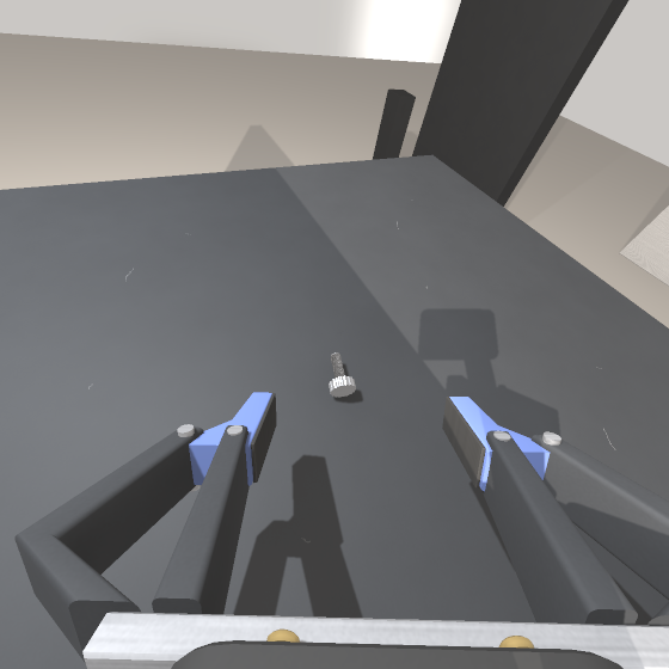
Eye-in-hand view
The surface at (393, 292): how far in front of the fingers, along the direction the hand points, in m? The surface at (393, 292) is 0.124 meters ahead.
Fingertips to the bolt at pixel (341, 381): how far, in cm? I'd put it at 4.0 centimeters.
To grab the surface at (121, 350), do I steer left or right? I'm going with left.
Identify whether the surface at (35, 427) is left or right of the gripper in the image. Easy: left.
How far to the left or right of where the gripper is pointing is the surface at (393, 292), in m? Roughly 0.033 meters right for the surface at (393, 292).
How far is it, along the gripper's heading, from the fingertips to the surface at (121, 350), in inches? The surface at (121, 350): 2.0 inches.
